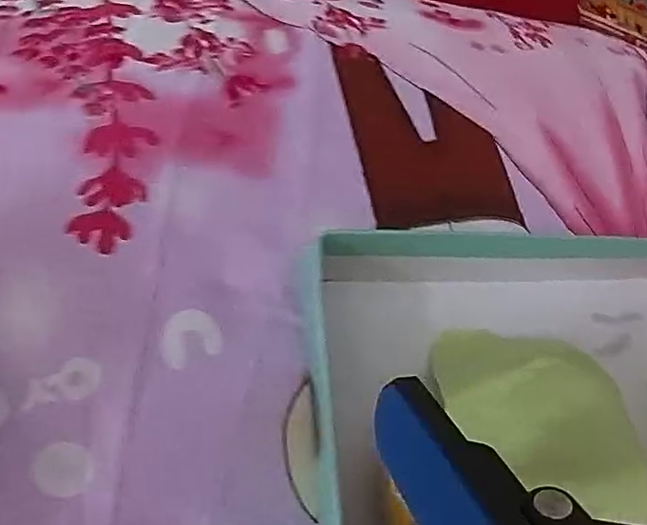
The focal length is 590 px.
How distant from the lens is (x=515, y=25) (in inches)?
14.60

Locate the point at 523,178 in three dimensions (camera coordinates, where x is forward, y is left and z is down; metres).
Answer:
(0.283, -0.104, -0.040)

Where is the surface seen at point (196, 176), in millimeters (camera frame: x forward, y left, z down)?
(225, 50, -34)

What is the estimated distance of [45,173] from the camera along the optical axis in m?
0.205

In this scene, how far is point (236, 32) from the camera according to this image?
0.277 metres

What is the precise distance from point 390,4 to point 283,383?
0.805 ft

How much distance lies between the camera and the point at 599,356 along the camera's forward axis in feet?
0.785

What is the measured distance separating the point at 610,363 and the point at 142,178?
0.218 m

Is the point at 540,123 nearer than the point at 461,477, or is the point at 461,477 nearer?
the point at 461,477

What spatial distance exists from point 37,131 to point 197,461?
146 millimetres

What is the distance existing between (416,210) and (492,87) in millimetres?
112

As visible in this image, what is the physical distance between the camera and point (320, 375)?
17.1cm

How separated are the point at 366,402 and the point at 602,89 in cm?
28.3

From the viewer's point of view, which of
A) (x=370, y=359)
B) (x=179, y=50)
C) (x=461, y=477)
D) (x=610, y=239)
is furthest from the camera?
(x=179, y=50)

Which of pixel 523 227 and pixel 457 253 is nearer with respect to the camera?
pixel 457 253

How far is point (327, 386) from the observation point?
0.167m

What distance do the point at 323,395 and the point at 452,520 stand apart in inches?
3.20

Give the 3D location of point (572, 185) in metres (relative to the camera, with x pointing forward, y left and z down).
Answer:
(0.291, -0.135, -0.037)

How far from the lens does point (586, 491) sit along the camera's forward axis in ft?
0.447

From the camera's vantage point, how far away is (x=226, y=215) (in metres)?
0.221

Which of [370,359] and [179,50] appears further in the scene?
[179,50]

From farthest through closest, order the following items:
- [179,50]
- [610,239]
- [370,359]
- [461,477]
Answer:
[179,50] → [610,239] → [370,359] → [461,477]

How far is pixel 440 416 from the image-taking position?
0.348ft
